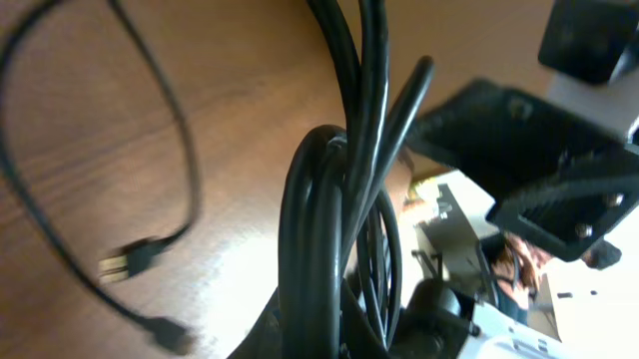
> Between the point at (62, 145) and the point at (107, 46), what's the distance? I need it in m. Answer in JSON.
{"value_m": 0.124}
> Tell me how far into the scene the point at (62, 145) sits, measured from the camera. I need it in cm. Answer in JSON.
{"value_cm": 26.7}
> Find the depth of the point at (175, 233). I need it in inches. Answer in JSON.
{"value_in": 12.4}
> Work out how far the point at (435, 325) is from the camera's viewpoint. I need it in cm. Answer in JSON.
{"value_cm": 34.1}
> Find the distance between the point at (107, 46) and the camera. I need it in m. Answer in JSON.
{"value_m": 0.328}
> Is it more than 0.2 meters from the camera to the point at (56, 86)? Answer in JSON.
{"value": true}
